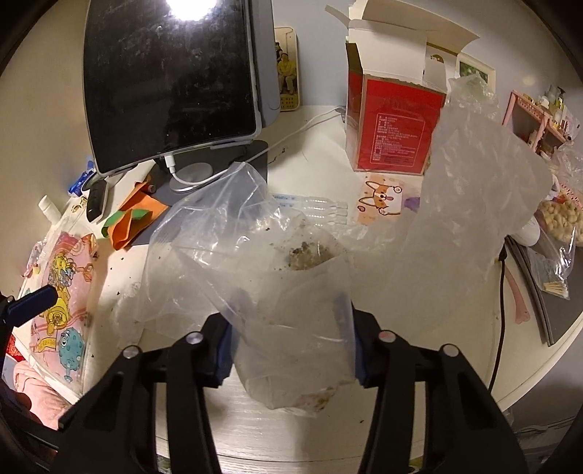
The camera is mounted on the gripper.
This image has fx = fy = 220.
Which object, pixel [156, 305] or pixel [193, 204], has more distance to the camera? Tell me briefly.
Answer: Probably pixel [193, 204].
Which one is more distant from the lens: pixel [374, 279] or pixel [365, 208]? Answer in a sentence.
Answer: I think pixel [365, 208].
How far off is pixel [470, 331] from whoever took this picture? In cm, please. Tell me briefly.
Answer: Close to 13.4 cm.
